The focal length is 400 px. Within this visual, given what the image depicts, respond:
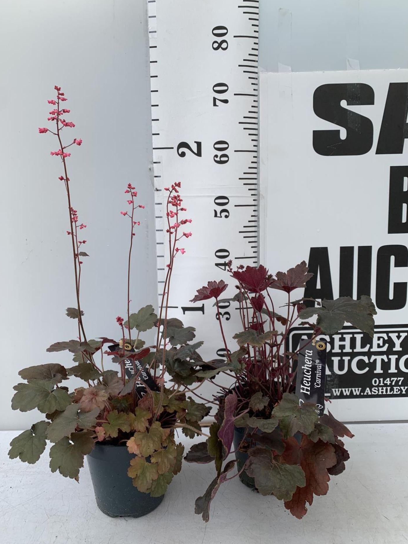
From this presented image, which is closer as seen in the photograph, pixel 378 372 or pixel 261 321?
pixel 261 321

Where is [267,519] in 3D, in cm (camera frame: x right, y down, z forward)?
(14, 53, 86)

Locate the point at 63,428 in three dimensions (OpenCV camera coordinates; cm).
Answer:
(-24, 27, 70)

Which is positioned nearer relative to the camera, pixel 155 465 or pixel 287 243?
pixel 155 465

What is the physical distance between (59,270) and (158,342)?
49cm

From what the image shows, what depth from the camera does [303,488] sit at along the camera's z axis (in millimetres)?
747

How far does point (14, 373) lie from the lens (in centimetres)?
124

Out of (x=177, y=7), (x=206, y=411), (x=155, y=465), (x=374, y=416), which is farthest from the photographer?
(x=374, y=416)

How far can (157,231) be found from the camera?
3.80 ft

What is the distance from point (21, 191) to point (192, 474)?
908 millimetres

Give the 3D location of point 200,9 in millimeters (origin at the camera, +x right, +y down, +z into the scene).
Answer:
(-10, -686, 1060)

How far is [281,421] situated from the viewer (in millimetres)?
747

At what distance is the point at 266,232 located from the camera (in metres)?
1.18

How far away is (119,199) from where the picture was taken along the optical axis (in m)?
1.17

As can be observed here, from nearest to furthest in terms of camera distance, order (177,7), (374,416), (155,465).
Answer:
(155,465) → (177,7) → (374,416)

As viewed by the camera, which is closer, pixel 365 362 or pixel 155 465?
pixel 155 465

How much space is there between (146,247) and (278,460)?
0.68 m

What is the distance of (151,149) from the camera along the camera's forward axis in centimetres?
116

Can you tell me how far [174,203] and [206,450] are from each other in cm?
50

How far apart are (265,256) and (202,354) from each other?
34 cm

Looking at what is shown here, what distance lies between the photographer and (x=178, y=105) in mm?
1098

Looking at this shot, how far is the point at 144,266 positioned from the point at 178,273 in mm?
114

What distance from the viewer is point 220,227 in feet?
3.73
